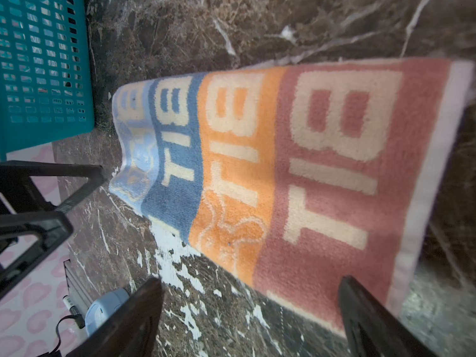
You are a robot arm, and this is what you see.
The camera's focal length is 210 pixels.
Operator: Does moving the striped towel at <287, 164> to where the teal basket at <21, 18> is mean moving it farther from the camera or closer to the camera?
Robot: farther
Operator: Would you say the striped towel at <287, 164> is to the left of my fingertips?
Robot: no
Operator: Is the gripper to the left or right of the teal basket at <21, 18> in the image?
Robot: right
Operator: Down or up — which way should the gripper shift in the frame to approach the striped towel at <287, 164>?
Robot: up
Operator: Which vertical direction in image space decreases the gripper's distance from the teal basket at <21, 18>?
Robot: up
